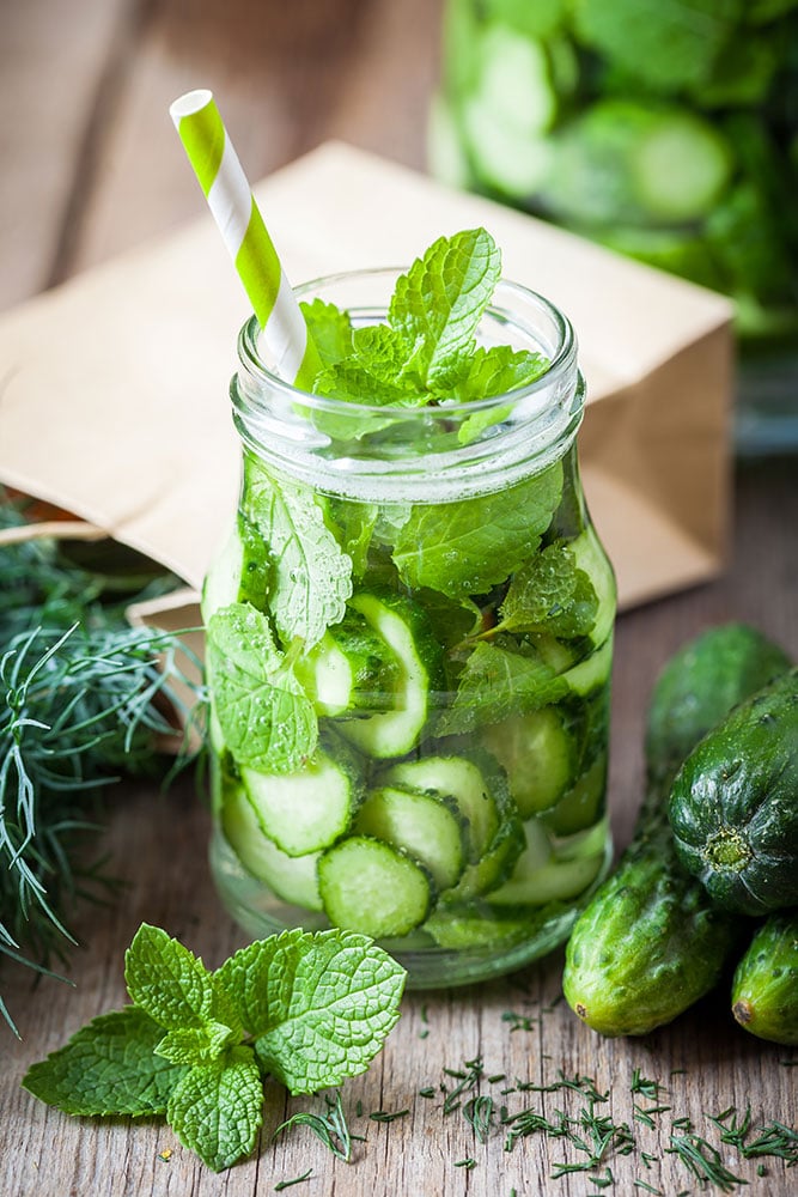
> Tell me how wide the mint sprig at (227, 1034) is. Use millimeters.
47 mm
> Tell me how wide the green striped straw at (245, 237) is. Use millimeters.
8 mm
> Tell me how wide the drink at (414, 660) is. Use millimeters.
80 mm
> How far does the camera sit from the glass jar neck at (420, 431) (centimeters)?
46.6 cm
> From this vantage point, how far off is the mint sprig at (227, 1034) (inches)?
18.9 in
